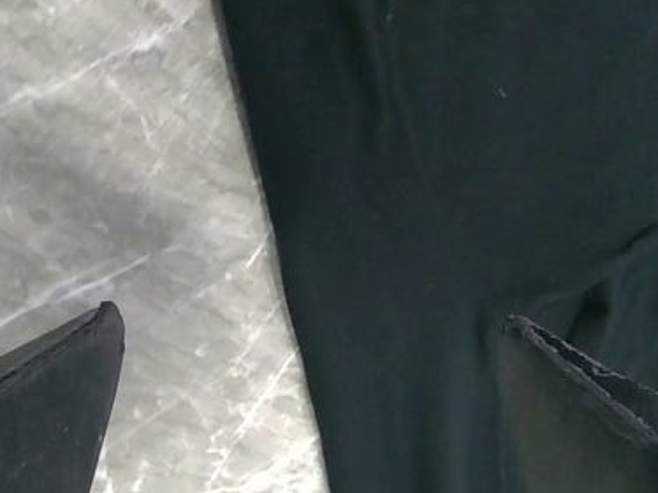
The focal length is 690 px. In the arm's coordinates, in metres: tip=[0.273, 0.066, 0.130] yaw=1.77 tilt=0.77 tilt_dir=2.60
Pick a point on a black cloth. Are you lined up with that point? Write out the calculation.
Black cloth: pixel (472, 7)
Spot straight below the gripper: (136, 197)
Error right in the picture: about 0.146 m
Error up in the picture: about 0.064 m
Picture right, in the arm's axes = (cos(yaw), sin(yaw)) = (cos(1.77), sin(1.77)) = (-0.198, 0.980)
Picture up, in the arm's axes = (-sin(yaw), cos(yaw)) = (-0.980, -0.198)
Move = error right * picture right + error up * picture up = 0.146 * (-0.198, 0.980) + 0.064 * (-0.980, -0.198) = (-0.092, 0.130) m
New position = tip + move = (0.273, 0.066) + (-0.092, 0.130) = (0.181, 0.196) m
Distance to move = sqrt((-0.092)^2 + 0.130^2) = 0.159 m
Lined up (within 0.02 m)? 0.159 >= 0.02, so no
